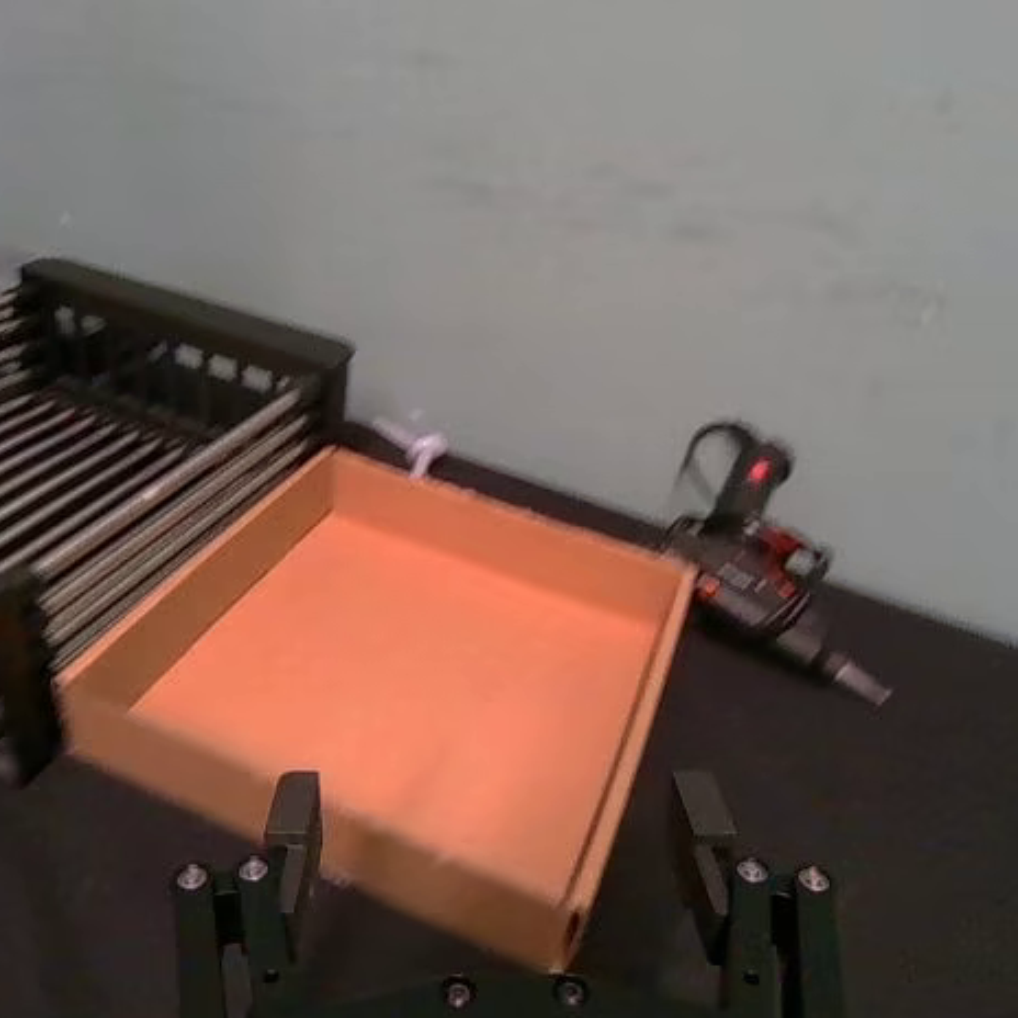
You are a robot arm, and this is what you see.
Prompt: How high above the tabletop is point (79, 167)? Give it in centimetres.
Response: 11.4 centimeters.

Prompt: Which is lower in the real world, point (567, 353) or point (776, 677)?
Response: Point (776, 677).

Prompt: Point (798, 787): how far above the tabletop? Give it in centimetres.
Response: 0.0 centimeters.

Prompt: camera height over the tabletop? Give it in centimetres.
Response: 27.2 centimeters.

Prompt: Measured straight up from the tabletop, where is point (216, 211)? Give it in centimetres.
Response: 10.9 centimeters.

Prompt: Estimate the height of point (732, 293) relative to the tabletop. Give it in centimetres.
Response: 13.7 centimeters.

